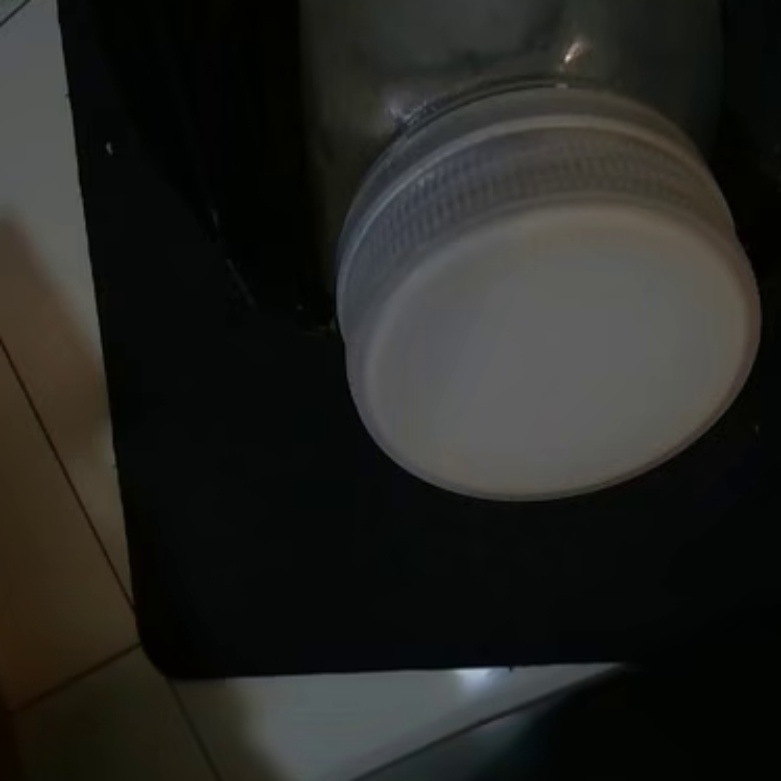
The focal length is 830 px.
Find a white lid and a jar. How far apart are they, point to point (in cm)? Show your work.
White lid: at (548, 303), depth ~ 6.3 cm
Jar: at (535, 262), depth ~ 6.0 cm
Difference across the image ~ 0.3 cm
Depth difference = 6.3 - 6.0 = 0.3 cm
Distance = sqrt(difference across the image**2 + depth difference**2) = sqrt(0.3**2 + 0.3**2) = 0.4 cm
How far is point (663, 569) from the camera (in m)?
0.597
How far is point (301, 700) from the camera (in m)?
0.693
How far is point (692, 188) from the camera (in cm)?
6.2
